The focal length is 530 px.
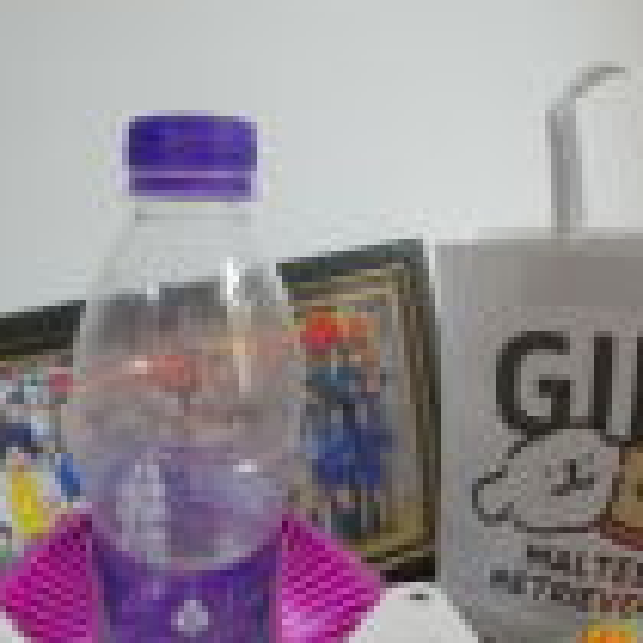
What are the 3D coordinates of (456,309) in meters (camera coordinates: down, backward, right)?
(-0.008, -0.382, 0.099)

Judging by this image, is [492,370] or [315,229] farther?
[315,229]

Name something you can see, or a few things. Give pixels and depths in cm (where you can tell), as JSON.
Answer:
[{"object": "water bottle", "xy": [186, 450]}, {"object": "white bag", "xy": [615, 419], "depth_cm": 31.7}, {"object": "purple cap", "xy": [192, 156]}]

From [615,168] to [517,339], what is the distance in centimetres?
47.0

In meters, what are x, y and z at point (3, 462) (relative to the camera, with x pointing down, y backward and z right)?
(0.134, -0.415, -0.283)

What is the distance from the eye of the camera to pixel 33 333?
1.371 ft

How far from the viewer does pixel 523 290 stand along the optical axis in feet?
1.135

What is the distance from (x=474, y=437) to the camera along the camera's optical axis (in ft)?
1.284

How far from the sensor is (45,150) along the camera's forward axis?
44.1 centimetres

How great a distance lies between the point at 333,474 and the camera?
502 mm

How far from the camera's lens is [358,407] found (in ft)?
1.678

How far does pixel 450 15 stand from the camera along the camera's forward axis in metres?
0.556

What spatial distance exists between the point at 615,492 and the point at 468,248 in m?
0.207

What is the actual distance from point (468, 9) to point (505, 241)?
39.6 cm

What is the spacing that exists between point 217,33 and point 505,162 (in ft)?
1.170

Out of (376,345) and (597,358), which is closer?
(597,358)

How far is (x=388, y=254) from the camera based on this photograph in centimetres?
49.9

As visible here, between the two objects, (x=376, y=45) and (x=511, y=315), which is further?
(x=376, y=45)
